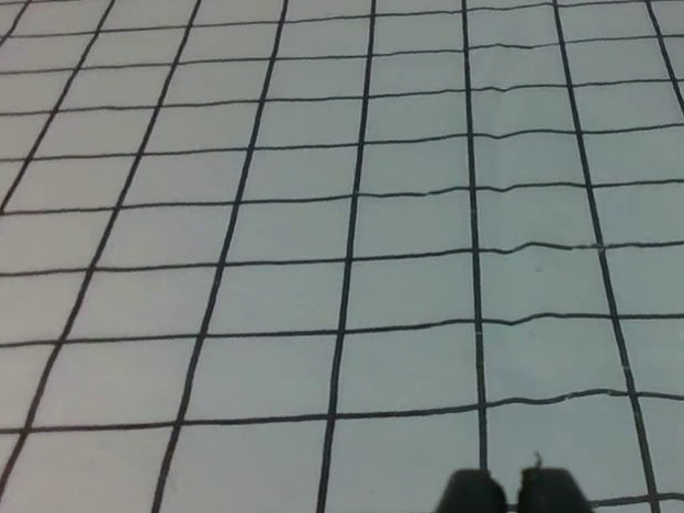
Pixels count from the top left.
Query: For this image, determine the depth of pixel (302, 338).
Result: 34.2 centimeters.
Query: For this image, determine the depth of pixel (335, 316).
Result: 34.9 centimeters.
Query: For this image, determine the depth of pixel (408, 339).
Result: 33.5 centimeters.
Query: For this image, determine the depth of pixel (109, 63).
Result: 51.2 centimeters.
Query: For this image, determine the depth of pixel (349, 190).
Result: 40.6 centimeters.
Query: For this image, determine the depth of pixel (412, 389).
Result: 31.6 centimeters.
